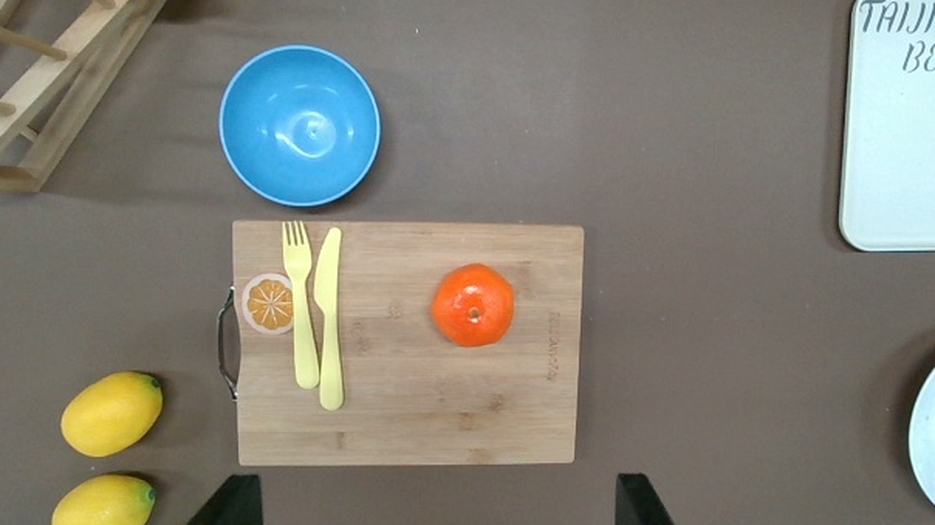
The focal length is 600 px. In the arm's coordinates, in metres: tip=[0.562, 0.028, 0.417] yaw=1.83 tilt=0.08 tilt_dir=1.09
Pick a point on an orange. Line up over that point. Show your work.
Orange: pixel (471, 308)
Going straight down, the gripper lands at: (442, 266)
Error right in the picture: about 0.024 m
Error up in the picture: about -0.029 m
Picture right, in the arm's axes = (cos(yaw), sin(yaw)) = (cos(1.83), sin(1.83)) = (-0.256, 0.967)
Picture up, in the arm's axes = (-sin(yaw), cos(yaw)) = (-0.967, -0.256)
Move = error right * picture right + error up * picture up = 0.024 * (-0.256, 0.967) + (-0.029) * (-0.967, -0.256) = (0.022, 0.031) m
Target = tip + move = (0.562, 0.028) + (0.022, 0.031) = (0.584, 0.059) m
Distance to move = sqrt(0.022^2 + 0.031^2) = 0.038 m
Lined up before moving (within 0.02 m)? 0.038 >= 0.02, so no
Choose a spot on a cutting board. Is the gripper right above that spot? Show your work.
Cutting board: pixel (431, 401)
Going straight down, the gripper lands at: (442, 266)
Error right in the picture: about -0.015 m
Error up in the picture: about -0.131 m
Picture right, in the arm's axes = (cos(yaw), sin(yaw)) = (cos(1.83), sin(1.83)) = (-0.256, 0.967)
Picture up, in the arm's axes = (-sin(yaw), cos(yaw)) = (-0.967, -0.256)
Move = error right * picture right + error up * picture up = -0.015 * (-0.256, 0.967) + (-0.131) * (-0.967, -0.256) = (0.131, 0.019) m
Target = tip + move = (0.562, 0.028) + (0.131, 0.019) = (0.693, 0.047) m
Distance to move = sqrt(0.131^2 + 0.019^2) = 0.132 m
Lined up (within 0.02 m)? 0.132 >= 0.02, so no
